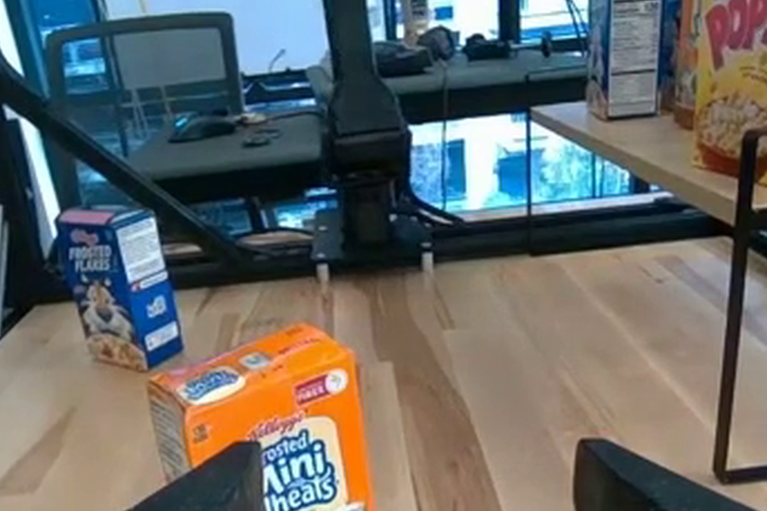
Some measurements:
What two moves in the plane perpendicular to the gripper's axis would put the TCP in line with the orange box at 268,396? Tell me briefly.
It's 0.045 metres to the left and 0.057 metres down.
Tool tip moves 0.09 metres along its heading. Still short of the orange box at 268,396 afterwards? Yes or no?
yes
